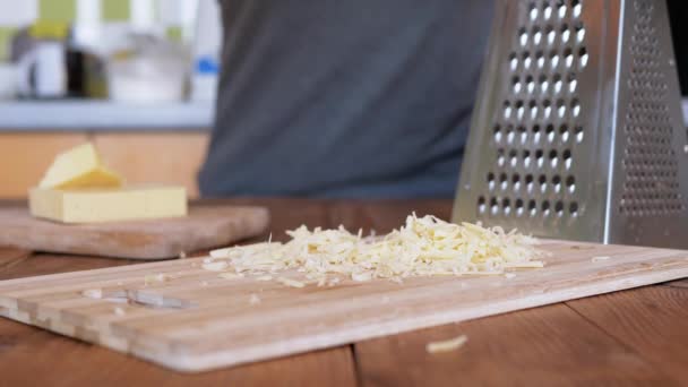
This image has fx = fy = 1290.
physical length of the block of hard cheese at <108, 204> (cm) = 12.0
